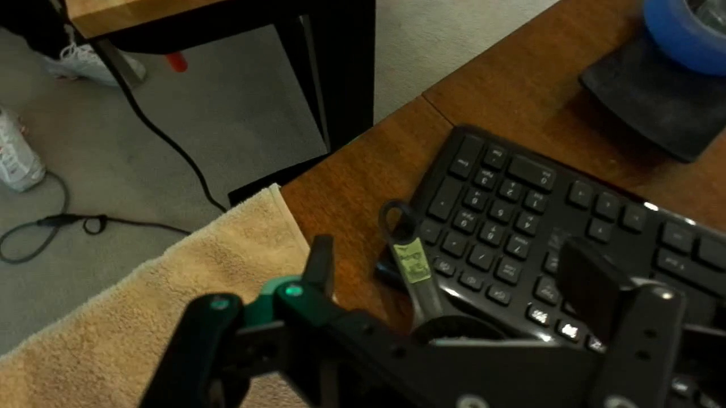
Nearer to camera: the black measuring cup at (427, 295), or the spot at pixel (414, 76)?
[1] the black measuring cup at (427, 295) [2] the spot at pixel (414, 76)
1
